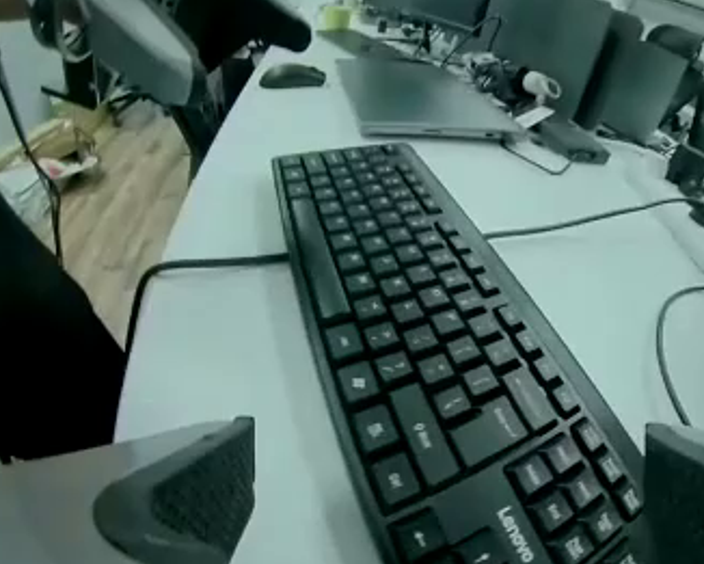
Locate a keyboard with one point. (430, 394)
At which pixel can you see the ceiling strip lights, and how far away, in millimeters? Ceiling strip lights not visible.
